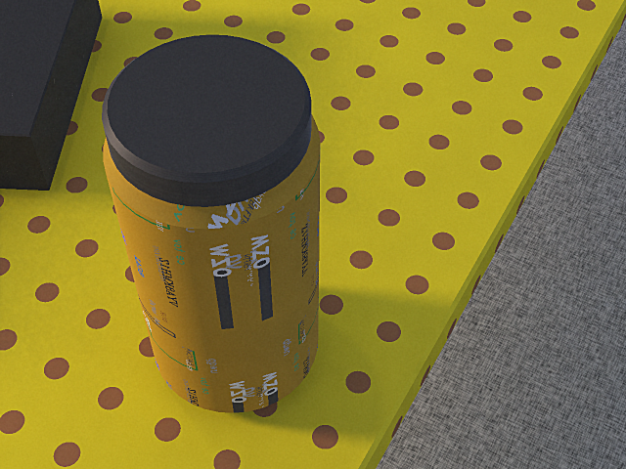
### From point (x=46, y=43), how far is the jar located at (x=219, y=215)?
23.0 centimetres

### depth of the jar located at (x=219, y=215)
27.9 centimetres

### Tell me how far into the scene point (x=175, y=236) sits, measured from the camera.
28.5 centimetres

### If you stretched a string from point (x=20, y=139) straight to point (x=334, y=260), how long would it be?
15.5 centimetres

### Determine whether point (x=46, y=43) is located at a distance greater than 26 centimetres from the camera. Write 1 for yes and 0 for no.
1

### What distance separates point (x=334, y=260) from the camera?
43.0 centimetres

### Which is the far one, point (x=287, y=212) or point (x=30, y=138)?
point (x=30, y=138)

### how far away is point (x=20, y=139) from the camera in this shot
42.6 centimetres

